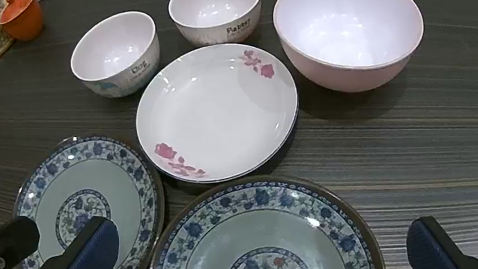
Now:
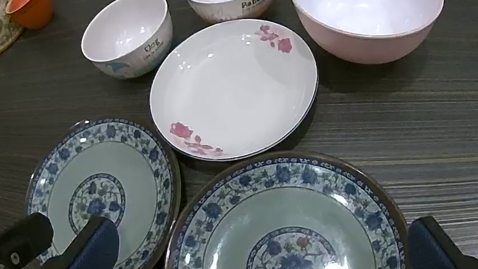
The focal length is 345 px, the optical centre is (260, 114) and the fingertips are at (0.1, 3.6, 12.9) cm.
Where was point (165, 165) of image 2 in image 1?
[149, 184]
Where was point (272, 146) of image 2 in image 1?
[252, 169]
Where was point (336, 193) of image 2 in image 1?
[312, 216]
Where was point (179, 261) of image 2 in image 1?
out of view
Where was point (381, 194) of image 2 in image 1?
[355, 218]
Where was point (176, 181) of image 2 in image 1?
[159, 200]
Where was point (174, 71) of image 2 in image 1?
[159, 94]
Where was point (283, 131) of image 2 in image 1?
[263, 155]
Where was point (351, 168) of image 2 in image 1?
[327, 193]
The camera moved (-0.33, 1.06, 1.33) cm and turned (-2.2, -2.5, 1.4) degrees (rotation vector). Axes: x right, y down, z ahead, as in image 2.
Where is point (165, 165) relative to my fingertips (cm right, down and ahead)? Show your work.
In image 1: (149, 184)
Lens distortion: small
Without the rotation = (149, 184) rotated by (2.2, 2.5, -1.4) degrees = (168, 172)
Parallax in y = 172 - 165 = 7 px, too small to triangulate
Depth ≈ 31.4 cm
Right of the camera ≈ -8.9 cm
Down from the camera ≈ 4.7 cm
Offset = (right, down, depth) - fingertips = (-8.9, 4.7, 31.4) - (0.1, 3.6, 12.9) = (-9.0, 1.1, 18.5) cm
Would closing now pinch that exact spot? no
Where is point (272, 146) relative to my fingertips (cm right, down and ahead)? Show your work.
In image 1: (252, 169)
Lens distortion: too large to triangulate
Depth ≈ 28.7 cm
Right of the camera = (x - centre x) × depth / focal length = (272 - 260) × 28.7 / 345 = 1.0 cm
Down from the camera = (y - centre y) × depth / focal length = (146 - 114) × 28.7 / 345 = 2.7 cm
Offset = (right, down, depth) - fingertips = (1.0, 2.7, 28.7) - (0.1, 3.6, 12.9) = (0.9, -0.9, 15.8) cm
Would closing now pinch that exact spot? no
